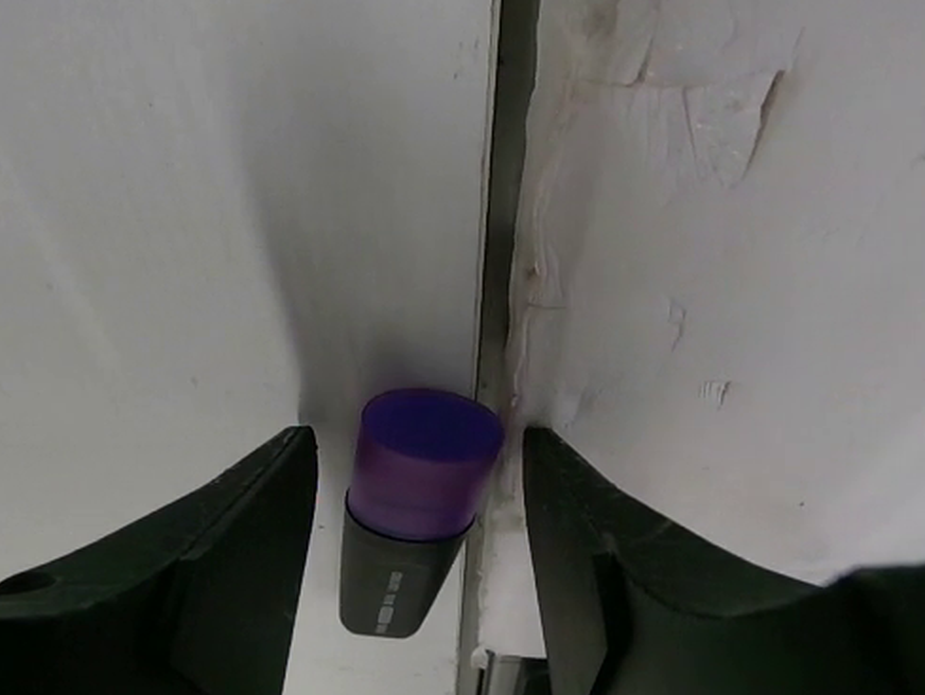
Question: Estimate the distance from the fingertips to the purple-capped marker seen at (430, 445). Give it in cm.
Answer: 2.1

